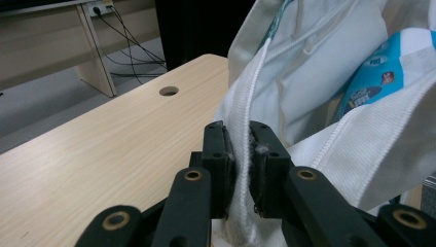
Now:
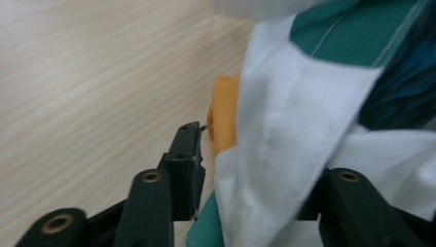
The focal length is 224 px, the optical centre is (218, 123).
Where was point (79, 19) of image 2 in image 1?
[103, 153]
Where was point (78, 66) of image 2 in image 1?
[104, 182]
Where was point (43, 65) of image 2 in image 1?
[85, 184]
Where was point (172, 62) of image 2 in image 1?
[155, 171]
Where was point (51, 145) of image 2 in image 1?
hidden
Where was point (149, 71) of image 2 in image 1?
[142, 179]
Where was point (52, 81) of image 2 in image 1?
[90, 193]
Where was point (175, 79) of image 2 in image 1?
[156, 181]
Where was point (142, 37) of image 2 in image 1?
[138, 159]
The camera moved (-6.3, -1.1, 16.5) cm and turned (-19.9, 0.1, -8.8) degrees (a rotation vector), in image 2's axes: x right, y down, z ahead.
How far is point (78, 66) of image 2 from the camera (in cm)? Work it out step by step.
Match in image 1: (104, 182)
Lens distortion: small
Corrected for the turn = (104, 182) rotated by (19.9, -0.1, 8.8) degrees = (104, 85)
Parallax in x = 104 - 78 = 26 px
Pixels from centre = 104 - 218 = -114 px
Depth = (focal length * move right - pixels from centre * move ahead) / parallax = (224 * (-6.3) - (-114) * 16.5) / 26 = (-1411.2 - (-1881)) / 26 = 469.8 / 26 = 18.1 cm
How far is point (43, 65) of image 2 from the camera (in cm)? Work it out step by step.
Match in image 1: (85, 184)
Lens distortion: small
Corrected for the turn = (85, 184) rotated by (19.9, -0.1, 8.8) degrees = (85, 84)
Parallax in x = 85 - 43 = 42 px
Pixels from centre = 85 - 218 = -133 px
Depth = (focal length * move right - pixels from centre * move ahead) / parallax = (224 * (-6.3) - (-133) * 16.5) / 42 = (-1411.2 - (-2194.5)) / 42 = 783.3 / 42 = 18.6 cm
